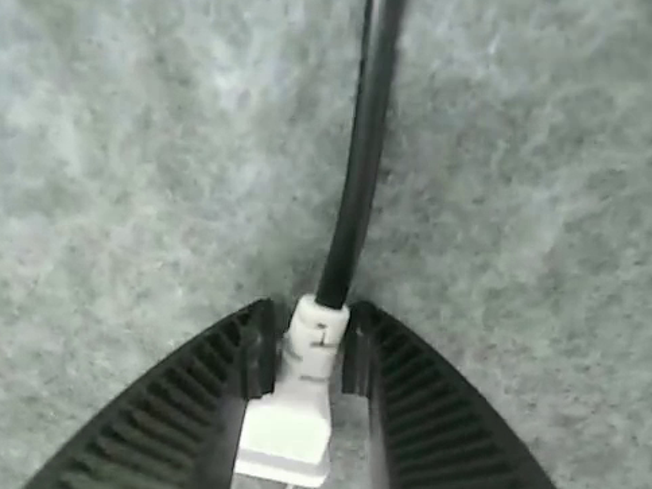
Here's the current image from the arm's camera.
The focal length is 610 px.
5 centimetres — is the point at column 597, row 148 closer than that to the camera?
No.
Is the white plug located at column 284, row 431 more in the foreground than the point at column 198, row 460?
No.
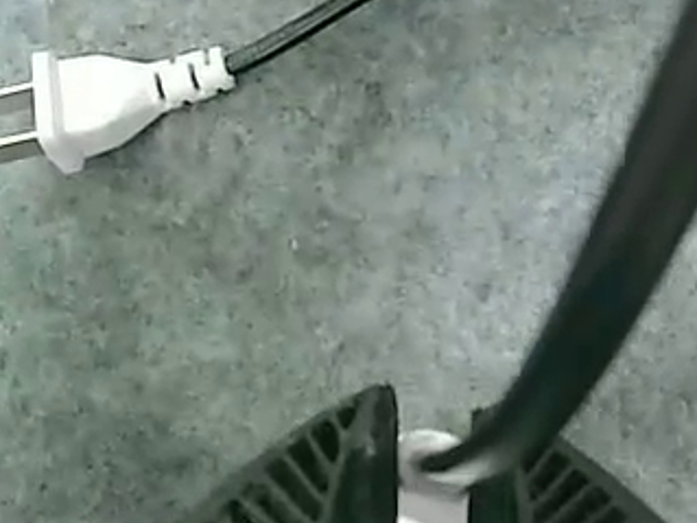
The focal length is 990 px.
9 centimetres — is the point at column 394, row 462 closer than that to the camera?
No.
